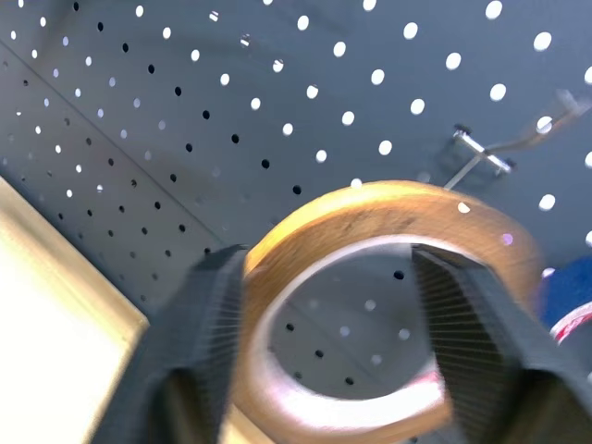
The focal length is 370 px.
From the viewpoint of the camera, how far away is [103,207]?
262 mm

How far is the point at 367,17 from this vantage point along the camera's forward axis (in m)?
0.161

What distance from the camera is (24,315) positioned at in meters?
0.242

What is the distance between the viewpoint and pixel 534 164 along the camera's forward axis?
15.3 cm

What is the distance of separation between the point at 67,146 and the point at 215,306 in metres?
0.254

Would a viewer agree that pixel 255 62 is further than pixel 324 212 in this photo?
Yes

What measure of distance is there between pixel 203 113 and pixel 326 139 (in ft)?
0.244

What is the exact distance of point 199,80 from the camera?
0.200m

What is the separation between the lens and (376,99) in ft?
0.555

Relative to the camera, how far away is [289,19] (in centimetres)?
17.4

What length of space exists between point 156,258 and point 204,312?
19.6 centimetres

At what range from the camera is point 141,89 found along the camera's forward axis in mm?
217

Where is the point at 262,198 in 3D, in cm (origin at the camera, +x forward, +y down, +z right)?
(20.4, -1.3, -1.6)

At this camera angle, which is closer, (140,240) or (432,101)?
(432,101)

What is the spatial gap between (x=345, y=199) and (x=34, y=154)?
28.6cm

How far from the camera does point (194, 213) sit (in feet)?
0.740

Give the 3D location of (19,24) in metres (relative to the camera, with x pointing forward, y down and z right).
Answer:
(0.252, -0.138, -0.188)

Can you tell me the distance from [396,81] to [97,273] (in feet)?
0.840

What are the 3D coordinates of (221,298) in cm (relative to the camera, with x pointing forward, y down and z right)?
(7.3, 1.5, -1.4)

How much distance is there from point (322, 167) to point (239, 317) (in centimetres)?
11.3

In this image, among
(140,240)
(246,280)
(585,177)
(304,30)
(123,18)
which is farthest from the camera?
(140,240)

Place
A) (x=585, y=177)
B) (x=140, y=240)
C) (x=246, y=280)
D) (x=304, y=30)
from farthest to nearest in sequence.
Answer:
(x=140, y=240)
(x=304, y=30)
(x=585, y=177)
(x=246, y=280)

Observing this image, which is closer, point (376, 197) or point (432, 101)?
point (376, 197)
